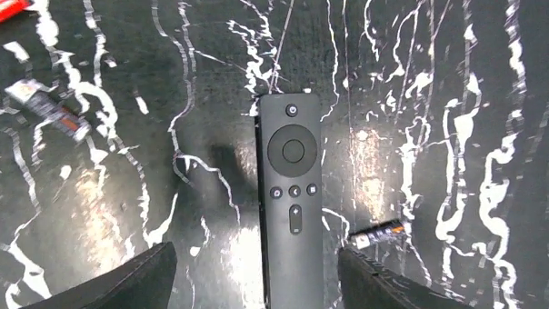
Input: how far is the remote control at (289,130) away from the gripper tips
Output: 97mm
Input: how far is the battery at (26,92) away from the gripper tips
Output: 151mm
